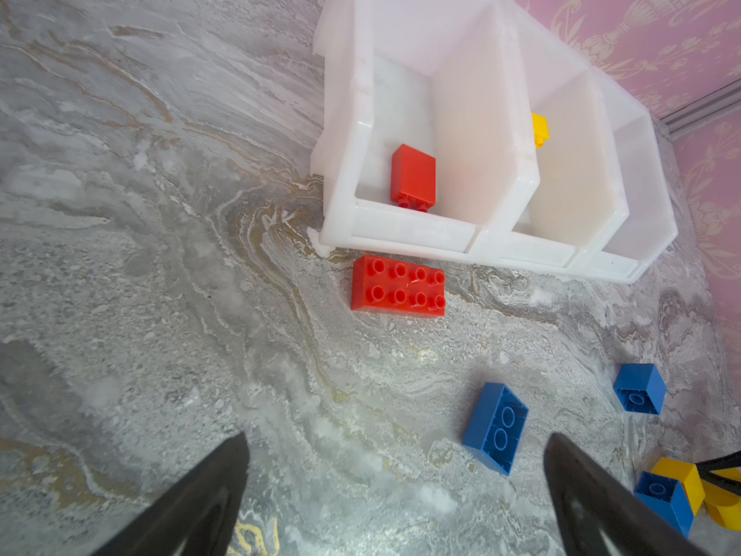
Prompt: Poking the blue brick at (x=493, y=433) so it drifts away from the yellow brick at (x=669, y=468): left or right side, as the camera sees it?
Response: right

Prompt: Moving sideways at a steady speed, the yellow brick at (x=669, y=468) would exit the picture quickest by heading which way, right or left?
Response: right

Prompt: Is there more horizontal room between the blue brick at (x=493, y=433) and the right edge of the photo than between it and the left edge?
Response: no

Prompt: Suppose a depth-based mist overlay is applied to the picture. Which of the yellow brick at (x=669, y=468) or the blue brick at (x=493, y=433) would be hidden more by the mist?
Response: the yellow brick

Prompt: Would the blue brick at (x=493, y=433) lead if the blue brick at (x=493, y=433) and the yellow brick at (x=669, y=468) got reeled in toward the camera together?
Response: yes

